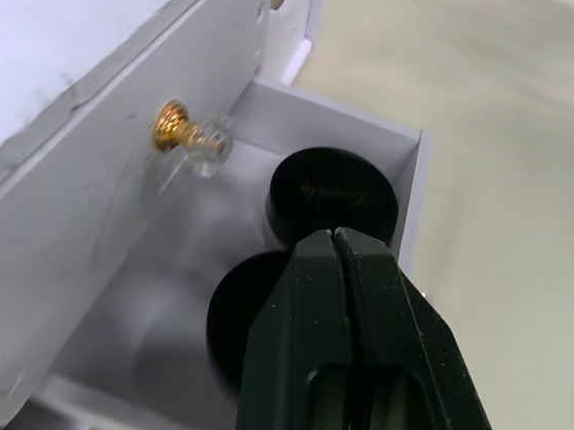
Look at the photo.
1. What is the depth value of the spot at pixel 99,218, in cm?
9.7 centimeters.
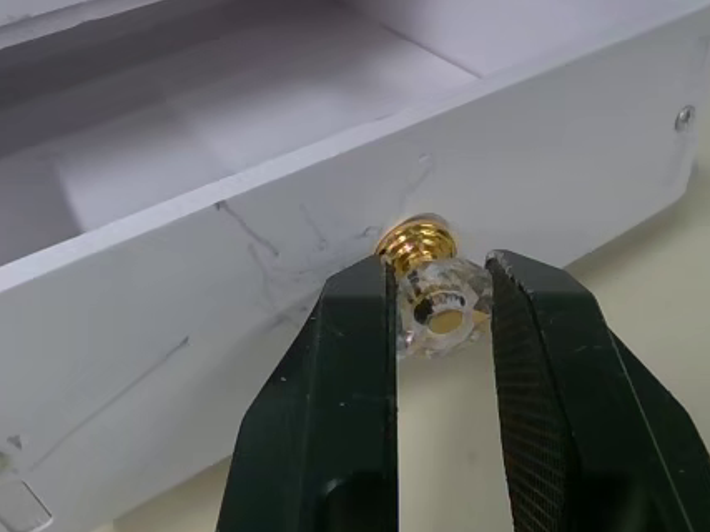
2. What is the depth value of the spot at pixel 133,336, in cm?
9.3 centimeters.
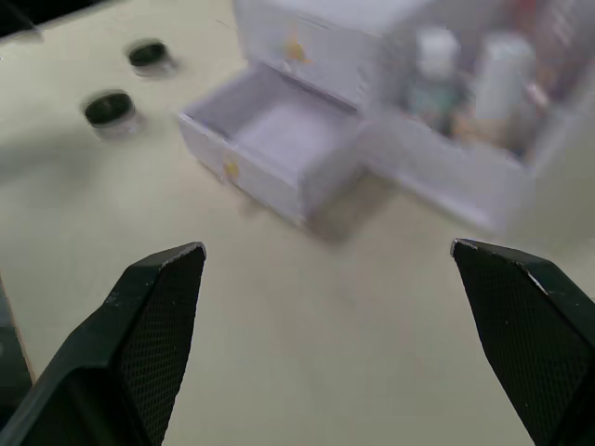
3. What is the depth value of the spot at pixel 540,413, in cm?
6.7 centimeters.
